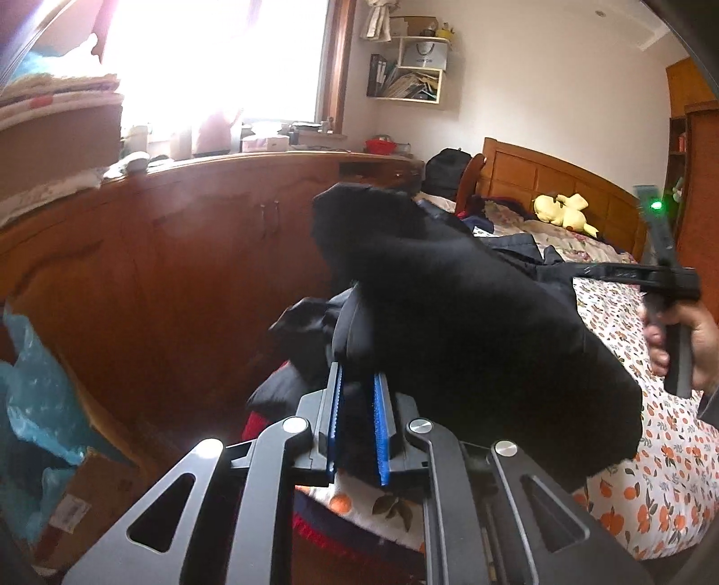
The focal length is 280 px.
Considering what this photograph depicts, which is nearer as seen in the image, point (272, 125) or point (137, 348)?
point (137, 348)

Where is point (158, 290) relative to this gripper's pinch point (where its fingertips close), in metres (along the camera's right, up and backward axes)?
(-0.434, 0.062, -0.355)

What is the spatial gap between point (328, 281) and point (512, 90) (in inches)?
78.09

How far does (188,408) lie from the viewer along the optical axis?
62.3cm

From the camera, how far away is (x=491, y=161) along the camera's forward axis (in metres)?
1.651

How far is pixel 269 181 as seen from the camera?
697 mm

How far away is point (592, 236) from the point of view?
1.289 meters

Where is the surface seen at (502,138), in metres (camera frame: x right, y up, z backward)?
(1.075, 1.221, -1.597)

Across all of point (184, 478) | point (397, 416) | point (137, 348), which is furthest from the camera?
point (137, 348)

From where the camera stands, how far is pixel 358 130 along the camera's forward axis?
173.3 centimetres

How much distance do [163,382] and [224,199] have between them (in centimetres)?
47.5

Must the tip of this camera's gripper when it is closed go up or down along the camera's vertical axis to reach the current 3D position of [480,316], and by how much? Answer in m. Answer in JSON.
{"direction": "up", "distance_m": 0.029}

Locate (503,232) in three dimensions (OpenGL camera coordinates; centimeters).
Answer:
(71.1, 34.4, -119.8)

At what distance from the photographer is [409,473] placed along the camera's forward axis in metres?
0.063

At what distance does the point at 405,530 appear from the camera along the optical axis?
7.23 inches

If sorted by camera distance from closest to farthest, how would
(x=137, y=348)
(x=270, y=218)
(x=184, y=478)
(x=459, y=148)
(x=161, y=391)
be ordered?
(x=184, y=478) < (x=137, y=348) < (x=161, y=391) < (x=270, y=218) < (x=459, y=148)

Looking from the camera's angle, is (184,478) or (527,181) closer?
(184,478)

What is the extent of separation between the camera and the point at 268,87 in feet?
3.460

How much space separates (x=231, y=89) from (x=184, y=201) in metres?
0.860

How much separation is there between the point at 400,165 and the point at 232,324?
1.372 meters

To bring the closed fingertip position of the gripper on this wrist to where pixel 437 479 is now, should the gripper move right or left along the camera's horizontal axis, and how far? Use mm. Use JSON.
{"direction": "right", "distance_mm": 19}

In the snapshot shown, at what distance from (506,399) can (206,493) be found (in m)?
0.131

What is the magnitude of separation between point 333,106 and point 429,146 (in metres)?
0.846

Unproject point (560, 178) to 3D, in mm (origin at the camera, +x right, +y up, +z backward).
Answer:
(1447, 890, -1447)

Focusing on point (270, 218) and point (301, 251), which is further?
point (301, 251)

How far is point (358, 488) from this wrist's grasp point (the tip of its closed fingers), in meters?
0.160

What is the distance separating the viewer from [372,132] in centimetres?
190.9
